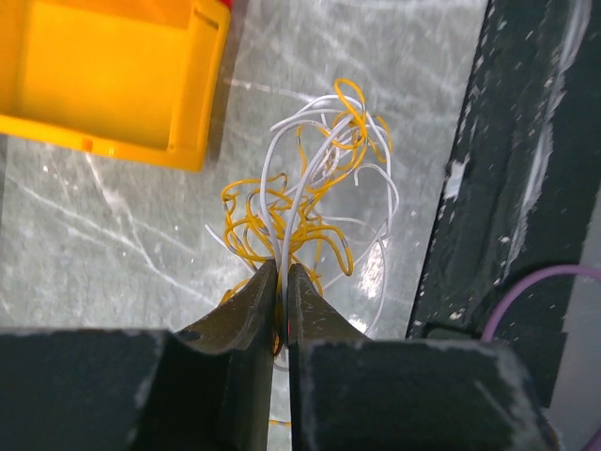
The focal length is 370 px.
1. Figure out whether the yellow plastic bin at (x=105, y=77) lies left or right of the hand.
left
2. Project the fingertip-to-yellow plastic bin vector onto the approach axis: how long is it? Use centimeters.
around 19.7 cm
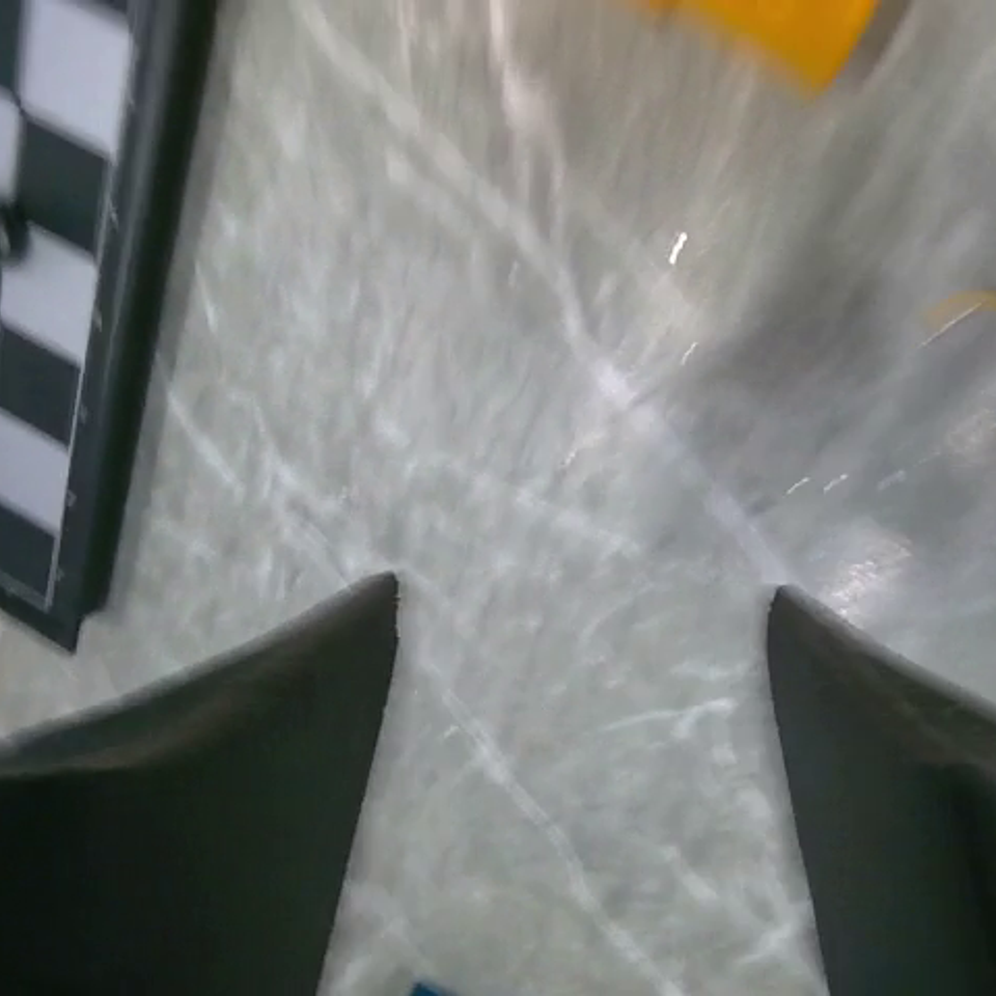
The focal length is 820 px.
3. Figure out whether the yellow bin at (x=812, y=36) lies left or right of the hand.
right
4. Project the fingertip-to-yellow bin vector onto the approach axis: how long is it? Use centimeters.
around 10.3 cm
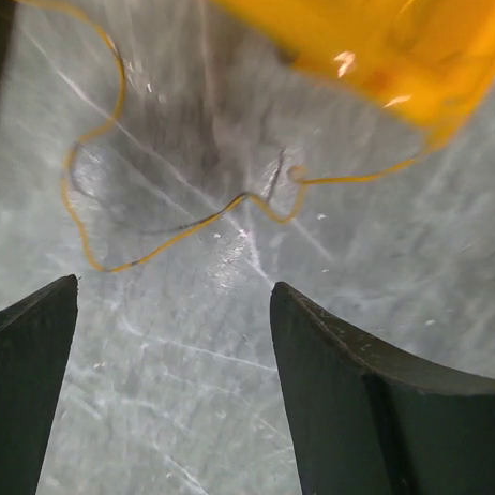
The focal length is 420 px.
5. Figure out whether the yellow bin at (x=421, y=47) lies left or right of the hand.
right
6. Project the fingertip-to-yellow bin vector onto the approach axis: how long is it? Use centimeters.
around 7.3 cm
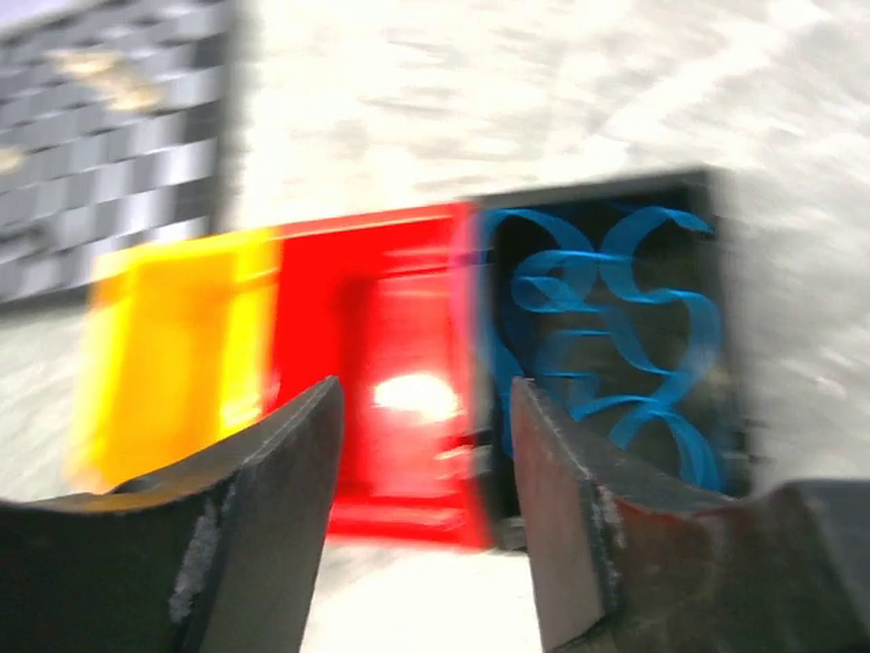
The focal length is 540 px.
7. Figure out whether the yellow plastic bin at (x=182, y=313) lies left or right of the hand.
left
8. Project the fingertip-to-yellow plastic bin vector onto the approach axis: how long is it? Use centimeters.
around 17.8 cm
